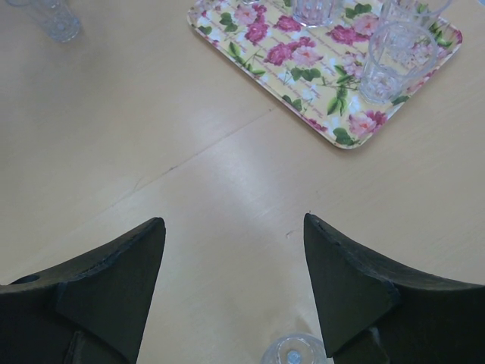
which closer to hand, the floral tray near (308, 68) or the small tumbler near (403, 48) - the floral tray
